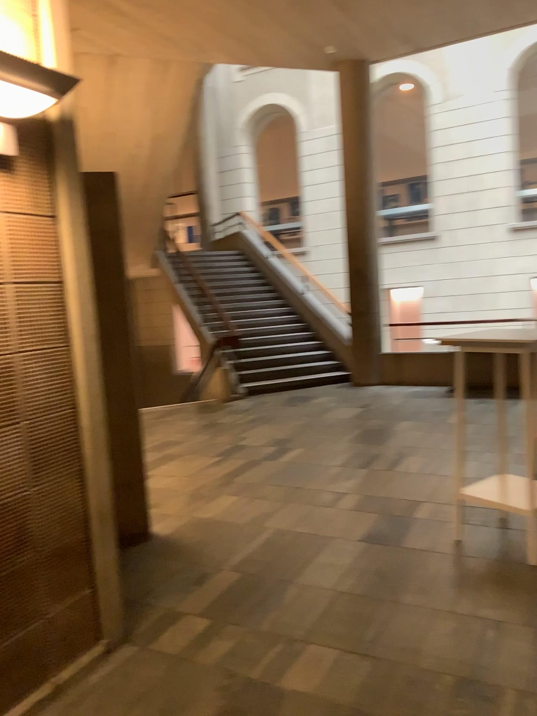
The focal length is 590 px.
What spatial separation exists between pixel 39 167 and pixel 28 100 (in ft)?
1.12

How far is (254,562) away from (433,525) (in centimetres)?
113

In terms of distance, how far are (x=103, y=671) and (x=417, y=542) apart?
5.98 feet

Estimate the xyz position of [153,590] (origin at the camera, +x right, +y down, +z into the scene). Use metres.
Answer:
(-0.59, 1.19, 3.03)

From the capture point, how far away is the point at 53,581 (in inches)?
90.2

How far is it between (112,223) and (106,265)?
11.2 inches

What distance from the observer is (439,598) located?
2781 millimetres

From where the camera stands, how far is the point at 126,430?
12.1 ft

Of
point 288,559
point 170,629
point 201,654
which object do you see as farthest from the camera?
point 288,559

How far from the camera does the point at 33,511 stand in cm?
221

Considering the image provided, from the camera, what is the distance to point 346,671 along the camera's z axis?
229 centimetres

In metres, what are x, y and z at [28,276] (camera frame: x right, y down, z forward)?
(-0.90, -0.29, 2.21)

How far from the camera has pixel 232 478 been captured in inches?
190

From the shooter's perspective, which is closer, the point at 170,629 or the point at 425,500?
the point at 170,629

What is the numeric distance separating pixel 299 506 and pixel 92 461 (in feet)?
6.53

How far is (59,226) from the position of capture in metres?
2.33

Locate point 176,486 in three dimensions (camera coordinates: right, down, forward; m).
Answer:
(-0.74, 1.03, 4.70)

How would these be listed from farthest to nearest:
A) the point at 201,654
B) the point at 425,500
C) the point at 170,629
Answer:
1. the point at 425,500
2. the point at 170,629
3. the point at 201,654

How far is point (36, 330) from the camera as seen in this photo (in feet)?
7.36

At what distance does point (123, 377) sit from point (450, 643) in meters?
2.29

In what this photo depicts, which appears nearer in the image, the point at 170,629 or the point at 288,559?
the point at 170,629

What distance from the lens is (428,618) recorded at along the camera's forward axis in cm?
262

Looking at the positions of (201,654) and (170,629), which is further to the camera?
(170,629)
